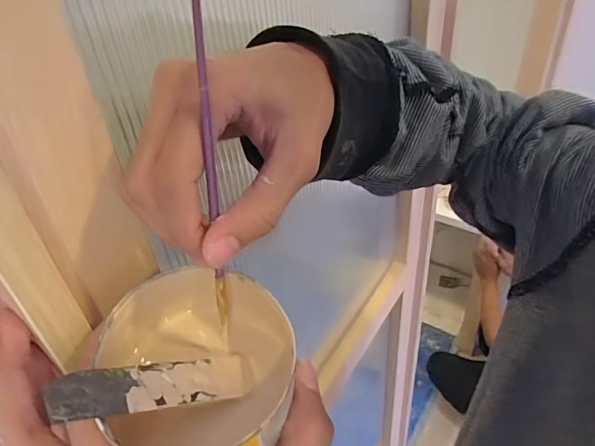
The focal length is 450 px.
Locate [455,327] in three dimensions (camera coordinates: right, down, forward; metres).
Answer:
(0.879, 0.580, 2.673)

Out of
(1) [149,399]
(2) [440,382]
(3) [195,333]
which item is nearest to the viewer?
(1) [149,399]

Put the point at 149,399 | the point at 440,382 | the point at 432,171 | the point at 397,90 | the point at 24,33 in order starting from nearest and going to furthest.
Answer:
the point at 24,33 < the point at 149,399 < the point at 397,90 < the point at 432,171 < the point at 440,382

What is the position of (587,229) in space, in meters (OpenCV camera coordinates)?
(0.190, 0.003, 0.315)

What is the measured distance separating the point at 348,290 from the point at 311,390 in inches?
23.76

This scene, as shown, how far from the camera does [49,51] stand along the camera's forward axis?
0.547 feet

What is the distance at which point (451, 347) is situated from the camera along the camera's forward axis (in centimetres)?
252.0

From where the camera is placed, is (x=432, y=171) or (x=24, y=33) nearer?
(x=24, y=33)

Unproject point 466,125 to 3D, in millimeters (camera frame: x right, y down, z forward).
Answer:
(132, -78, 361)

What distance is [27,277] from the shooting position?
0.179 meters

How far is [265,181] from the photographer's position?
0.187m

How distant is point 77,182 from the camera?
0.648ft

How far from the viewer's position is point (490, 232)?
0.416 m

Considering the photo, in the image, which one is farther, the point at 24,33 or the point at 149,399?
the point at 149,399

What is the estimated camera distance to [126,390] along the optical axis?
181 mm

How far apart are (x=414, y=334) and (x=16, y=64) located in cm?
88.3

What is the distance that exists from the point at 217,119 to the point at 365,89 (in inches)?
4.22

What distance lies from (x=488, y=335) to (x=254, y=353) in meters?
1.884

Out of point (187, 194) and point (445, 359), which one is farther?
point (445, 359)

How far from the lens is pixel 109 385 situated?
0.179 metres

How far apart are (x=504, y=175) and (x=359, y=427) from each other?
182.4 cm

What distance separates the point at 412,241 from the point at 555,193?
464 millimetres

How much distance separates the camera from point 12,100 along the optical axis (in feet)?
0.525
